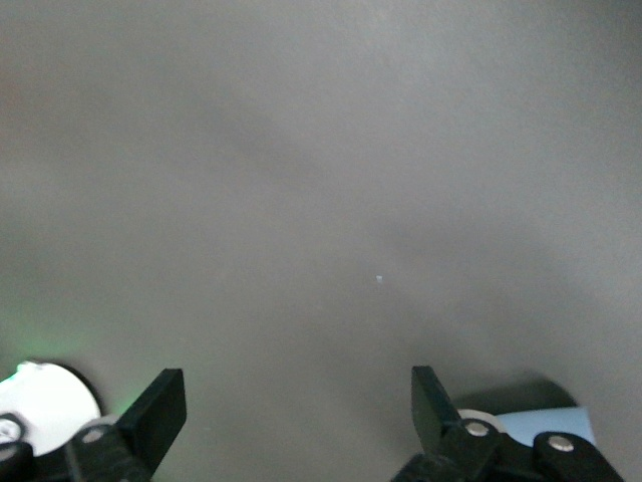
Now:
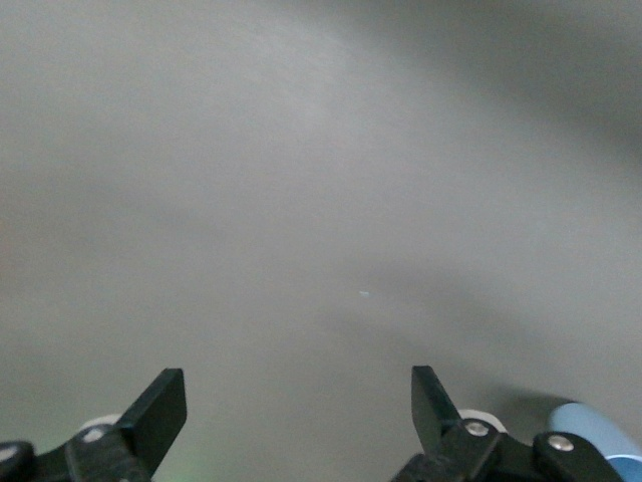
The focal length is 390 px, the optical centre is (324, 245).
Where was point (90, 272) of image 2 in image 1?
[82, 157]
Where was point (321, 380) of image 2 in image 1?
[298, 355]
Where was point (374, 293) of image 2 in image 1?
[388, 282]
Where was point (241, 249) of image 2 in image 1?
[246, 180]
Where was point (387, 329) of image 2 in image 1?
[390, 328]
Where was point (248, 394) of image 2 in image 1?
[217, 341]
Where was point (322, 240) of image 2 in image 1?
[344, 199]
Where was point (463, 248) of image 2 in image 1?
[520, 264]
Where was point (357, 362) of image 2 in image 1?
[344, 351]
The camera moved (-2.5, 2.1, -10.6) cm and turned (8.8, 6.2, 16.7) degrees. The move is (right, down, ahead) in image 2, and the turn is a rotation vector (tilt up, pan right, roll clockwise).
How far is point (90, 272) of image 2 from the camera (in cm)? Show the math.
Same point in image 1: (82, 157)
Lens distortion: small
With the camera's turn undone = (82, 157) rotated by (-8.8, -6.2, -16.7) degrees = (14, 297)
Shift in x = 14 - 90 = -76 px
Pixels from centre = 14 - 324 = -310 px
Depth = (focal length * move right - pixels from centre * move ahead) / shift = (390 * (-2.5) - (-310) * (-10.6)) / (-76) = (-975 - 3286) / (-76) = -4261 / (-76) = 56.1 cm
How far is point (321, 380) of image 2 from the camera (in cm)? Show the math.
Same point in image 1: (298, 355)
Lens distortion: small
With the camera's turn undone = (298, 355) rotated by (-8.8, -6.2, -16.7) degrees = (297, 433)
Shift in y = 433 - 380 = 53 px
Pixels from centre = 433 - 245 = 188 px
Depth = (focal length * move down - pixels from centre * move ahead) / shift = (390 * 2.1 - 188 * (-10.6)) / 53 = (819 - (-1992.8)) / 53 = 2811.8 / 53 = 53.1 cm
